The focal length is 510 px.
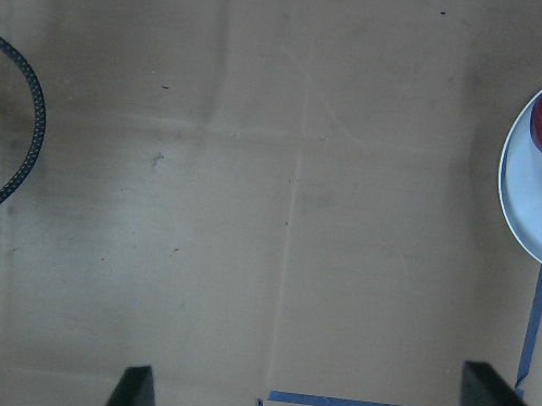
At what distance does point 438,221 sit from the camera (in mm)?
442

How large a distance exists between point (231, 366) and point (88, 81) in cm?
28.1

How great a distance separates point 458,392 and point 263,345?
18.5cm

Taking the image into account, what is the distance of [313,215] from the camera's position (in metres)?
0.441

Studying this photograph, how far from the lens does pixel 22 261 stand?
0.449 metres

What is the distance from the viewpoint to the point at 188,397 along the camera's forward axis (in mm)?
469

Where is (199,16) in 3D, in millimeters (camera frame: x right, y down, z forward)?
(-59, -154, 414)

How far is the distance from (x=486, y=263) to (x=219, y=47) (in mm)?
297

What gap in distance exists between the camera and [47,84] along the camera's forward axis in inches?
16.67

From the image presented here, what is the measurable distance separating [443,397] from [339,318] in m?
0.124

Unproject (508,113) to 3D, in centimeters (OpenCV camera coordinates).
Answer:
(20.1, -7.6, 42.6)

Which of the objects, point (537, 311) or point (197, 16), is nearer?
point (197, 16)

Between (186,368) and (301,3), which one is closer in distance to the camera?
(301,3)

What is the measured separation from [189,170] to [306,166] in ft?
0.332

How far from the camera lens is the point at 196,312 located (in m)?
0.456

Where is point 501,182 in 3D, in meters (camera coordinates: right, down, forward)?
(0.192, -0.017, 0.423)

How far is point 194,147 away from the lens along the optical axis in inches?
17.00

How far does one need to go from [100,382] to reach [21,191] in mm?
188

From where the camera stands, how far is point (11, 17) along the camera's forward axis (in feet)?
1.360

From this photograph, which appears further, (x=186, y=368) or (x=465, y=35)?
(x=186, y=368)

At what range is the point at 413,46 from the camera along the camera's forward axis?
417 mm
